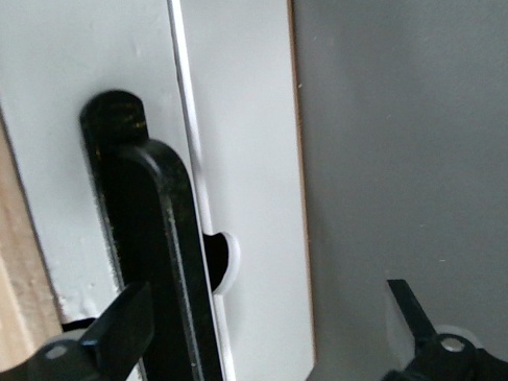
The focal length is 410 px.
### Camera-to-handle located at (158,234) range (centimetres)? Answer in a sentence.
The distance between the camera and the handle located at (158,234) comes out to 16.7 cm.

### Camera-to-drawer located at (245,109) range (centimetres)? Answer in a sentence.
The distance between the camera and the drawer located at (245,109) comes out to 23.9 cm.

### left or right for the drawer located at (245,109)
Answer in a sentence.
To line up with the drawer located at (245,109), the gripper must shift left.

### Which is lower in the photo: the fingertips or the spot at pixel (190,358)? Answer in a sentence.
The spot at pixel (190,358) is lower in the photo.

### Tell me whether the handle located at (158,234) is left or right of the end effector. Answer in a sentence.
To center on the handle located at (158,234), the arm must translate left.

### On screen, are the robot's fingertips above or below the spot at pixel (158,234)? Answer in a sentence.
In the picture, the robot's fingertips are below the spot at pixel (158,234).

